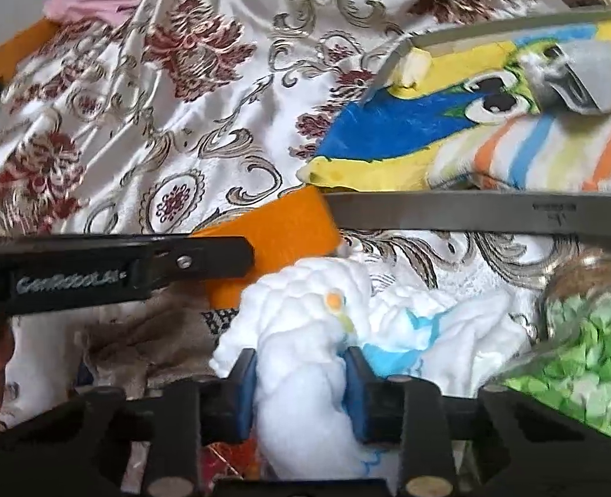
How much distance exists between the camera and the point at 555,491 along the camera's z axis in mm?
49

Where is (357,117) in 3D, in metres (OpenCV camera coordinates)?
(0.042, -0.106, 0.342)

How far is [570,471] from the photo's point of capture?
5.2cm

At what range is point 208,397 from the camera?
9.1cm

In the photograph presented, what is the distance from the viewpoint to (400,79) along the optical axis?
0.362 meters

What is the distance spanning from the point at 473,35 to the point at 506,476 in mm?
382

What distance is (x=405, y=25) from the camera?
18.34 inches

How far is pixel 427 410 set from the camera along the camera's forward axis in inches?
3.16

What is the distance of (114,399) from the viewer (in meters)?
0.079

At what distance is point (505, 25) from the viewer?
1.040ft

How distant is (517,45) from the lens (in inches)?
12.11

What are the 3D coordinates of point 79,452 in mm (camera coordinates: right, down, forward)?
(-37, 33, 58)

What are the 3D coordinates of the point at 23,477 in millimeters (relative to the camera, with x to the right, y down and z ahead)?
(-42, 33, 48)
